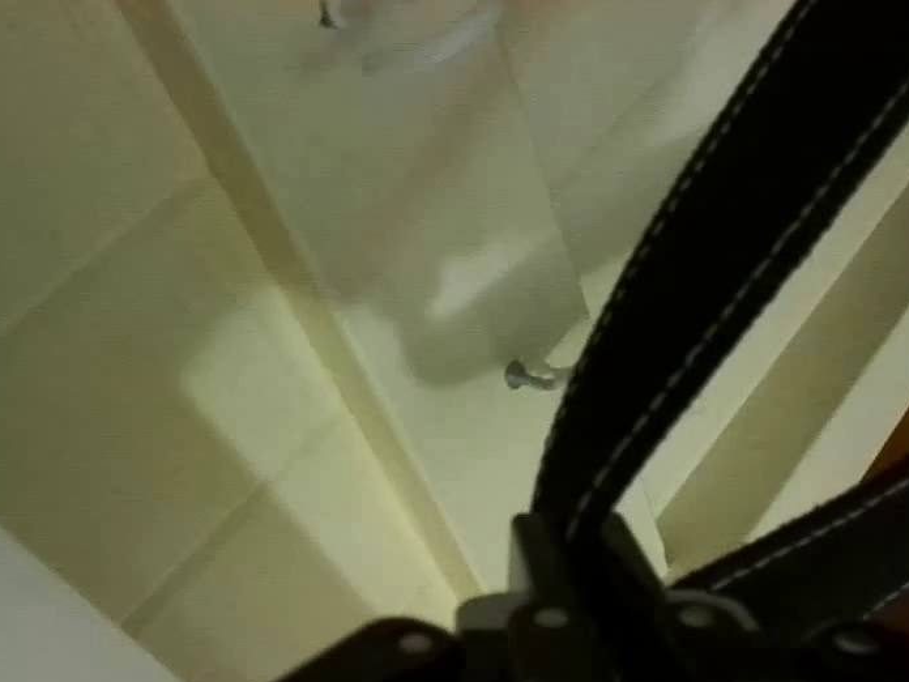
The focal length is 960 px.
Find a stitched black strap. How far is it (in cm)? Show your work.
Location: (856, 54)
Edges: (671, 191), (785, 275)
Size in the image = sqrt((785 - 671)^2 + (275 - 191)^2) = 142 px
Real size: about 2.1 cm
Depth = focal length * real size / size in the image = 960 * 2.1 / 142 = 14.2 cm
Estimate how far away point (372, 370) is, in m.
0.275
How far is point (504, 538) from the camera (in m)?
0.341
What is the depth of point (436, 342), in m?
0.289
